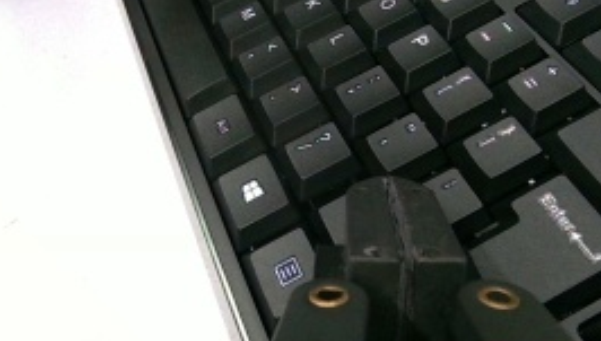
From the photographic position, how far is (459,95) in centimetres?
12.2

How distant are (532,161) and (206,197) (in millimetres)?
83

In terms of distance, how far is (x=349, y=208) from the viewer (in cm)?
8.6

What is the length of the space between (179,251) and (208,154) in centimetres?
3.0

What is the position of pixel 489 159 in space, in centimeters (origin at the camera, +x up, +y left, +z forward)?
(0.3, -4.4, 11.2)

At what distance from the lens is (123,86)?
184mm

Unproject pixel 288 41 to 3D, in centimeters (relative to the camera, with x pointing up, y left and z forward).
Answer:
(4.0, 0.4, 15.6)

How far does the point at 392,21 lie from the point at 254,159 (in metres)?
0.056

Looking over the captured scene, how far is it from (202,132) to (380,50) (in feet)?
0.183

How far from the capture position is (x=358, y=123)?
0.422 feet

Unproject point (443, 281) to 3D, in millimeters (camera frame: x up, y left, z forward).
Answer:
(-17, -22, 72)

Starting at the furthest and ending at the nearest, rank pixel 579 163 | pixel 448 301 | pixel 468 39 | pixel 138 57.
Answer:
pixel 138 57, pixel 468 39, pixel 579 163, pixel 448 301

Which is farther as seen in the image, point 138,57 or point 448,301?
point 138,57

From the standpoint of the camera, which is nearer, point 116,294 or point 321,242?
point 321,242

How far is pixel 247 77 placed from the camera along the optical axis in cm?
14.6

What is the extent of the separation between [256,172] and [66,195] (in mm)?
74

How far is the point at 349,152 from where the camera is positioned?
4.88 inches

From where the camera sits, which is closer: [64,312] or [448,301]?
[448,301]

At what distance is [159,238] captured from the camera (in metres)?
0.147

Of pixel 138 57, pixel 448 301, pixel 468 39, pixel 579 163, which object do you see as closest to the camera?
pixel 448 301

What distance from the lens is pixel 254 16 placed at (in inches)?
6.24

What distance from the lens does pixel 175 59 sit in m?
0.161
